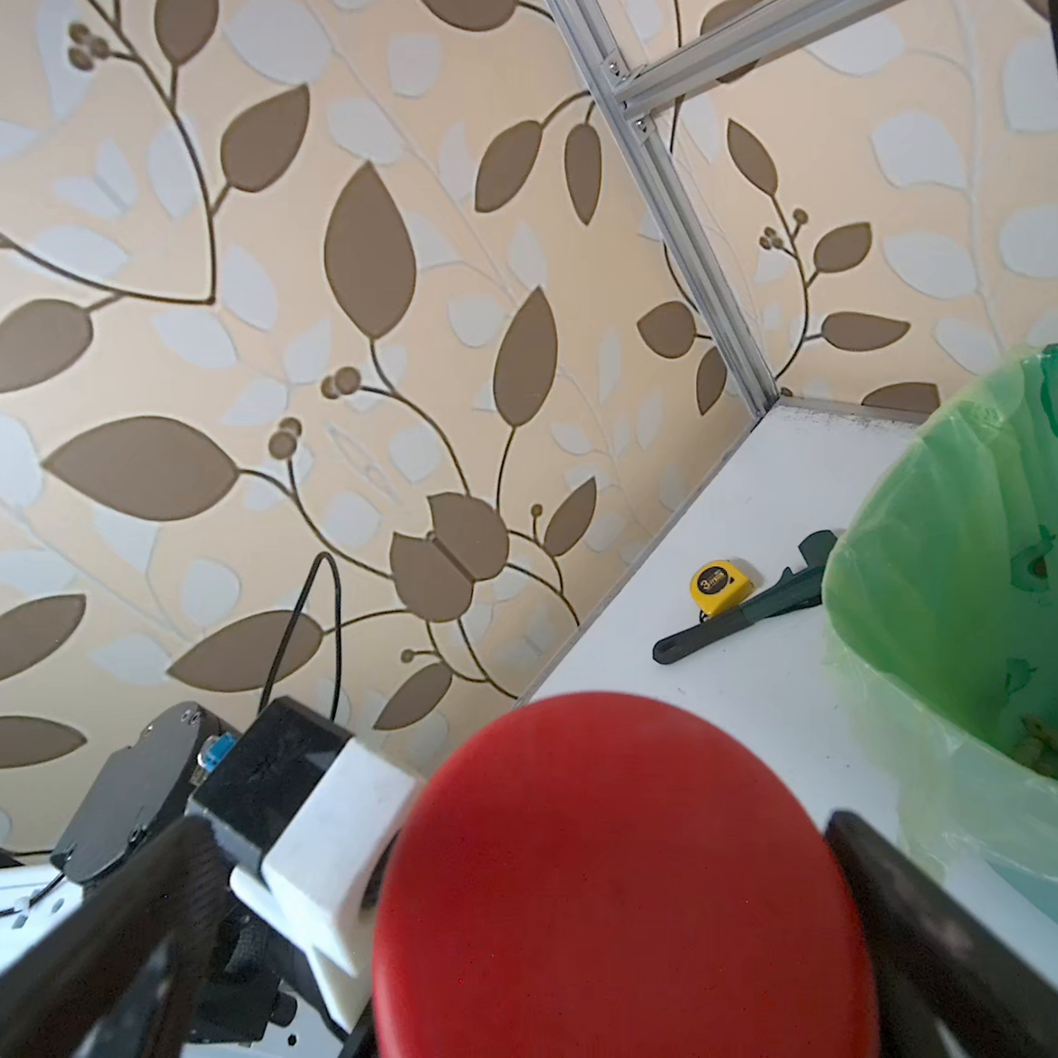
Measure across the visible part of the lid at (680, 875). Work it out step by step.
True span ≈ 6.1 cm
Opposite edges: (385, 875), (841, 875)
Span in pixels = 841 − 385 = 456 px
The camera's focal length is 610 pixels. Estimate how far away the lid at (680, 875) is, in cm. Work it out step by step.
Depth = focal length × true span / span in pixels = 610 × 6.1 / 456 = 8.2 cm
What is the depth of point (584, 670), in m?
0.746
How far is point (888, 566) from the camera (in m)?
0.325
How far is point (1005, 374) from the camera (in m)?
0.328
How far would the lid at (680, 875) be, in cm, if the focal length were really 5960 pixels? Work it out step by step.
Depth = focal length × true span / span in pixels = 5960 × 6.1 / 456 = 79.7 cm
